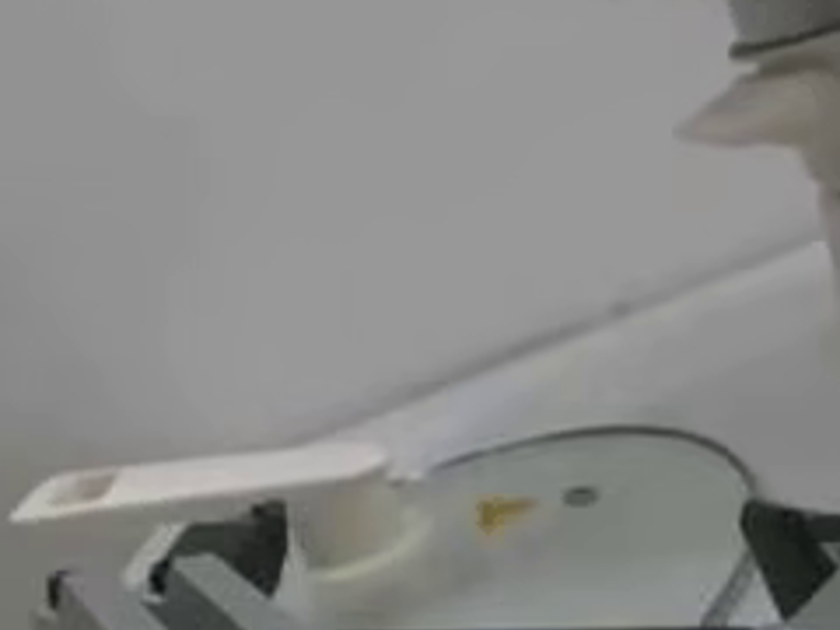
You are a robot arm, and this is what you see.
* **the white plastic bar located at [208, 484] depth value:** 0.44 meters
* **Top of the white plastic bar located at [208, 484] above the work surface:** 0.09 meters
